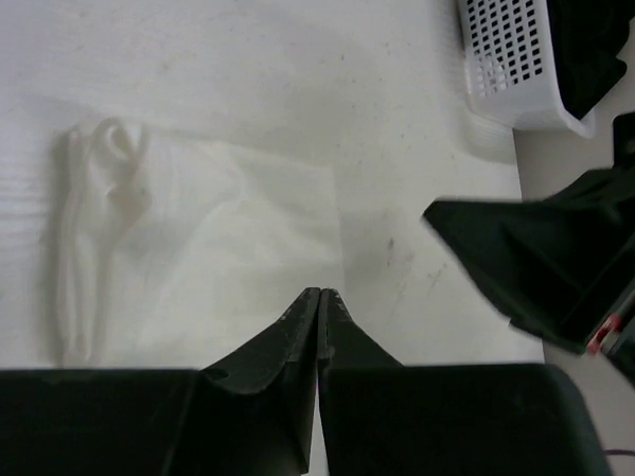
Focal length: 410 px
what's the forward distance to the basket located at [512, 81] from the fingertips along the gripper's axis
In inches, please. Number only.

14.3

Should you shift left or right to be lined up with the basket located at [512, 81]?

right

